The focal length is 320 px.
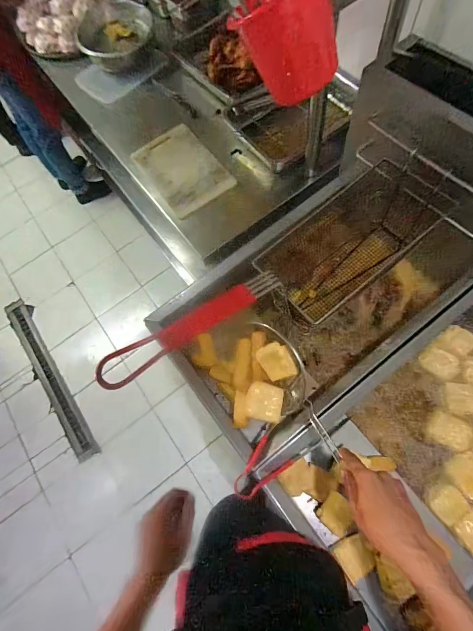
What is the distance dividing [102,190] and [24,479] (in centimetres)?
171.4

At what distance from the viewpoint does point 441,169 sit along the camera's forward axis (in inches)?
21.99

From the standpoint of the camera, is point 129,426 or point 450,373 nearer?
point 450,373

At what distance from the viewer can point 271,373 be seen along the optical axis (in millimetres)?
619

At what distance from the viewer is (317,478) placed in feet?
2.050

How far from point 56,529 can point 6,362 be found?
90.3cm

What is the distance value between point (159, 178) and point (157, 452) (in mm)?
1213

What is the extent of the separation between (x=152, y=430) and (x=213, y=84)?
1.417 m

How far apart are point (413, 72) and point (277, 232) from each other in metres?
0.367

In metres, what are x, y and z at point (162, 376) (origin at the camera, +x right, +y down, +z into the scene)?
(-0.365, 0.300, 1.545)

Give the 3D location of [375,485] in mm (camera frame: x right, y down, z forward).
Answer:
(181, 222, 414)

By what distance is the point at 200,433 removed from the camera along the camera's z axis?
155.6 cm

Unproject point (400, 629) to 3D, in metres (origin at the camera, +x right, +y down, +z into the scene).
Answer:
(0.268, 0.515, 0.514)

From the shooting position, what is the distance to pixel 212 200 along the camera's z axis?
2.873ft

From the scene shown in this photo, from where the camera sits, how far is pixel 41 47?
1.201 meters

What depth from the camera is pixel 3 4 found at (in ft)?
4.495

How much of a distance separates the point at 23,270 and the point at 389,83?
77.52 inches

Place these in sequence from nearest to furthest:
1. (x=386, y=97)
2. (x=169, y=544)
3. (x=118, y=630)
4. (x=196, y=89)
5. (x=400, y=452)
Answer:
(x=118, y=630) < (x=169, y=544) < (x=386, y=97) < (x=400, y=452) < (x=196, y=89)

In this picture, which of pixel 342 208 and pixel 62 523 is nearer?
pixel 342 208

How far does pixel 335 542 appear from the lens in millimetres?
584

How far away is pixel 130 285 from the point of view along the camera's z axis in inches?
70.99

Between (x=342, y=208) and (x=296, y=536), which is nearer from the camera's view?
(x=296, y=536)

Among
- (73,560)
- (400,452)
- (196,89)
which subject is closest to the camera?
(400,452)
